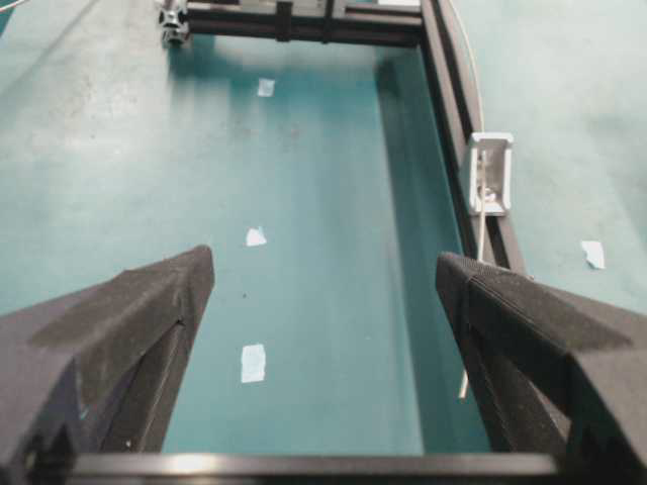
Operator: 20 in — is point (141, 103) closer than that to the camera?
Robot: yes
Operator: What depth does the camera see the fitting at (490, 172) at, in inches? No need to be exact. Just the number.
Robot: 12
Operator: Which of these is closer to the viewer: point (52, 266) or point (57, 32)?
Robot: point (52, 266)
Operator: Out of point (27, 266) and point (404, 68), which one is the farther away?
Robot: point (404, 68)
Operator: Distance, point (141, 103) to the fitting at (490, 172), in inches? No need to be exact. Just the number.
Robot: 8
Operator: If I'm looking through this camera, how far away is point (316, 195), in inches? No need to be exact. Just the number.
Robot: 14
Operator: Tell me the distance from the camera to point (348, 106). Give it in inches. No need to be exact. Just the number.
Robot: 16
Operator: how far between point (52, 266) and point (316, 195)
Give it in inches. No need to be exact. Just the number.
Robot: 5
